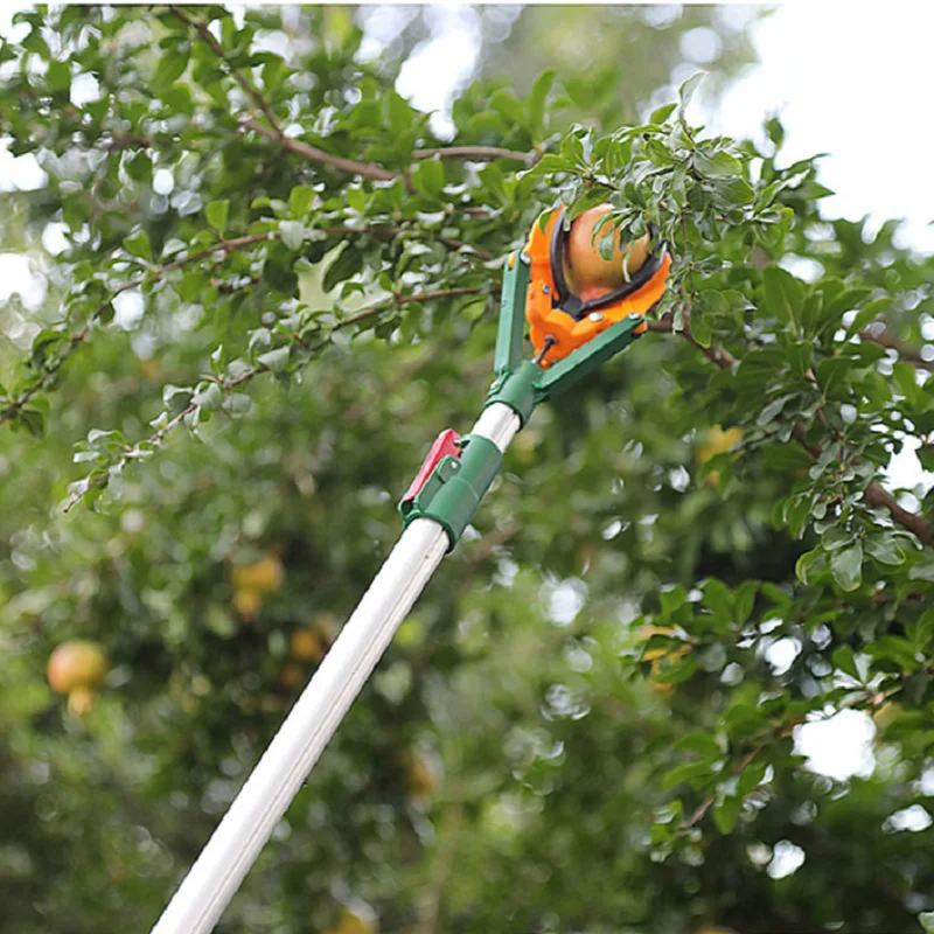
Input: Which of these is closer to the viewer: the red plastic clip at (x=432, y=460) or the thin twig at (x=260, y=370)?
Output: Of the red plastic clip at (x=432, y=460) and the thin twig at (x=260, y=370), the one in front from the camera's view is the red plastic clip.
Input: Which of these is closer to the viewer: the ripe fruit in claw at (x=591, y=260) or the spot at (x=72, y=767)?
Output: Of the ripe fruit in claw at (x=591, y=260) and the spot at (x=72, y=767), the one in front from the camera's view is the ripe fruit in claw at (x=591, y=260).
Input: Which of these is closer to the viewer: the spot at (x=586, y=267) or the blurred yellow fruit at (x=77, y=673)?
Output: Of the spot at (x=586, y=267) and the blurred yellow fruit at (x=77, y=673), the one in front from the camera's view is the spot at (x=586, y=267).
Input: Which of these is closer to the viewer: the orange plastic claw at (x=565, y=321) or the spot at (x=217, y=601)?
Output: Of the orange plastic claw at (x=565, y=321) and the spot at (x=217, y=601), the one in front from the camera's view is the orange plastic claw at (x=565, y=321).
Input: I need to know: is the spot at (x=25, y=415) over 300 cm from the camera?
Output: No
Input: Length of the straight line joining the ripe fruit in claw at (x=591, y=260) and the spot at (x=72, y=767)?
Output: A string stretched from the ripe fruit in claw at (x=591, y=260) to the spot at (x=72, y=767) would measure 170.6 cm.
